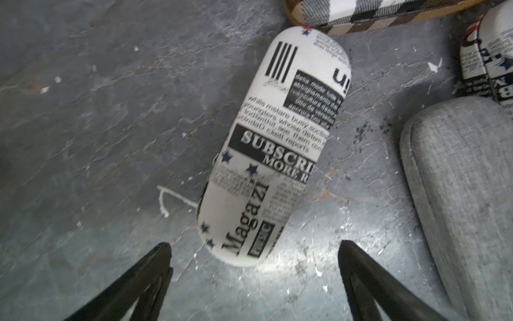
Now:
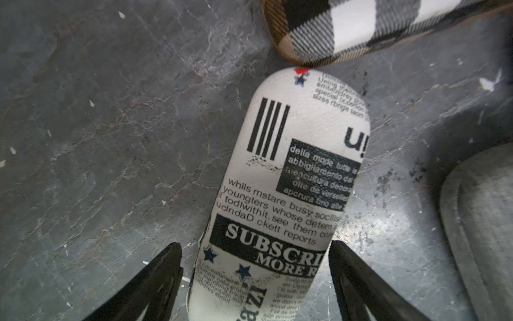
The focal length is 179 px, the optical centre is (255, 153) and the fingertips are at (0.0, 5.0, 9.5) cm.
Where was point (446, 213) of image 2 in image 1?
[404, 150]
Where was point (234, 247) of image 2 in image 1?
[247, 149]
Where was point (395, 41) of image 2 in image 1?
[370, 23]
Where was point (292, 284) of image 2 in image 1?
[288, 185]
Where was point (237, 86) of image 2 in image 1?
[255, 48]
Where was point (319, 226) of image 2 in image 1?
[312, 137]
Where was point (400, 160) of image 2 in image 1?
[372, 115]
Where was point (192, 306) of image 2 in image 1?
[203, 206]
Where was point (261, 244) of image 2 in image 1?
[268, 148]
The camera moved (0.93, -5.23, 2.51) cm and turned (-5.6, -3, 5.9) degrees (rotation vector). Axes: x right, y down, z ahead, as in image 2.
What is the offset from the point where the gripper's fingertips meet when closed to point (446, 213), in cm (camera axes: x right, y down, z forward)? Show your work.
Match in image 1: (404, 150)
Lens distortion: small
Corrected for the turn = (404, 150) rotated by (5.6, 3, -5.9) degrees = (420, 115)
Shift in y = 115 - 213 = -98 px
Pixels from centre = 115 - 153 = -38 px
Depth = (focal length * move down - pixels from centre * move ahead) / shift = (179 * (-5.23) - (-38) * 2.51) / (-98) = (-936.17 - (-95.38)) / (-98) = -840.79 / (-98) = 8.6 cm
Right of the camera ~ 9.2 cm
Down from the camera ~ 2.7 cm
From the fingertips = (right, down, depth) - fingertips = (9.2, 2.7, 8.6) - (0.0, 5.0, 9.5) = (9.2, -2.3, -0.9) cm
Is that point where the fingertips would close? no
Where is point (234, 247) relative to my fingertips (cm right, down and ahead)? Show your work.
Match in image 1: (247, 149)
Lens distortion: small
Corrected for the turn = (247, 149) rotated by (5.6, 3, -5.9) degrees = (255, 132)
Shift in y = 132 - 247 = -115 px
Pixels from centre = 132 - 153 = -21 px
Depth = (focal length * move down - pixels from centre * move ahead) / shift = (179 * (-5.23) - (-21) * 2.51) / (-115) = (-936.17 - (-52.71)) / (-115) = -883.46 / (-115) = 7.7 cm
Right of the camera ~ -0.9 cm
Down from the camera ~ 3.7 cm
From the fingertips = (right, down, depth) - fingertips = (-0.9, 3.7, 7.7) - (0.0, 5.0, 9.5) = (-0.9, -1.3, -1.8) cm
Is that point where the fingertips would close? no
